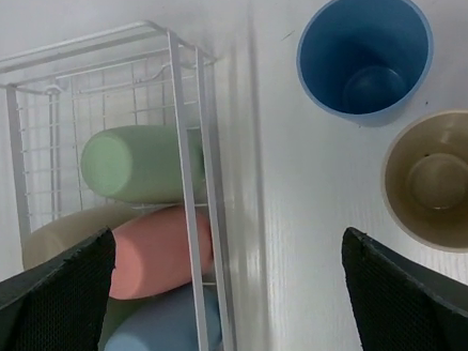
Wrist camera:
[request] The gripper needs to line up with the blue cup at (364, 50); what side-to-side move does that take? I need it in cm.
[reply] right: 11.9cm
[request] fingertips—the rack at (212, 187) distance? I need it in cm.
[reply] 26.3cm
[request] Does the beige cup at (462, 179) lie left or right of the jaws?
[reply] right
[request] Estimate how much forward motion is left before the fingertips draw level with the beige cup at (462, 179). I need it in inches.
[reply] 5.9in
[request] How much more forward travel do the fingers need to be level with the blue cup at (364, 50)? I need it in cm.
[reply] 23.7cm
